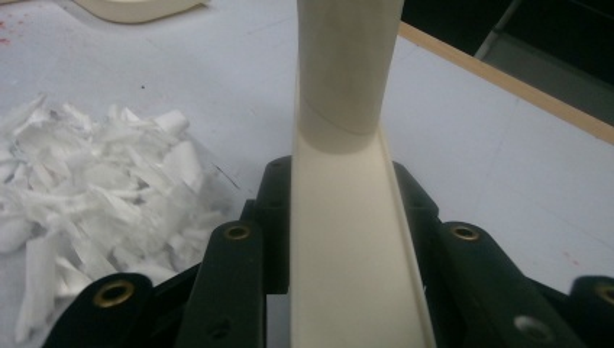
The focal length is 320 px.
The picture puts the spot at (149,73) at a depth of 9 inches.
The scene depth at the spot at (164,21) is 11 inches.
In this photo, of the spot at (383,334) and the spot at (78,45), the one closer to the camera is the spot at (383,334).
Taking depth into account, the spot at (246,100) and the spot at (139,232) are 5 inches apart.
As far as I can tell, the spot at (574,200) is 9 inches from the camera.
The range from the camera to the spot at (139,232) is 6 inches.
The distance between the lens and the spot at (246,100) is 9 inches.
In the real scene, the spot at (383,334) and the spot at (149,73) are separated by 9 inches, point to point.
